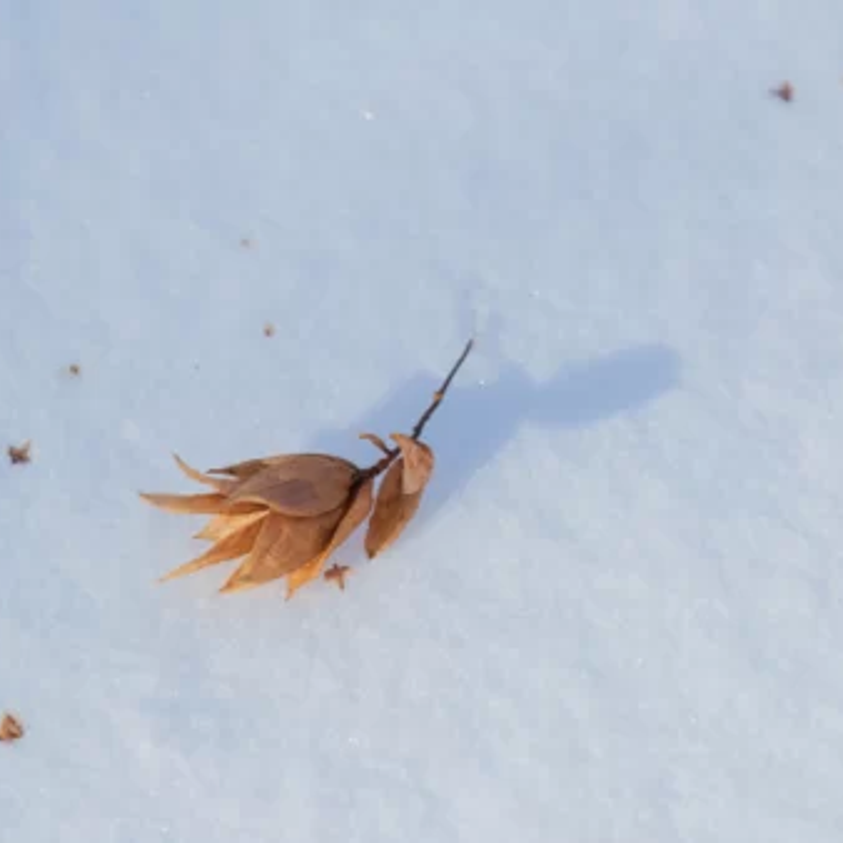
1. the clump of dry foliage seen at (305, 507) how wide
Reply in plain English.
From the image, the width of the clump of dry foliage seen at (305, 507) is estimated at 20 mm.
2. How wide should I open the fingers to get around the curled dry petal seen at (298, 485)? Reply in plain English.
The physical width of the curled dry petal seen at (298, 485) comes out to 9 mm.
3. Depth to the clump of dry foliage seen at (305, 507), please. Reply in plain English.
In camera coordinates, the clump of dry foliage seen at (305, 507) has a depth of 228 mm.
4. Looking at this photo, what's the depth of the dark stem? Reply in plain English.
Looking through the camera, the dark stem is about 240 mm away.
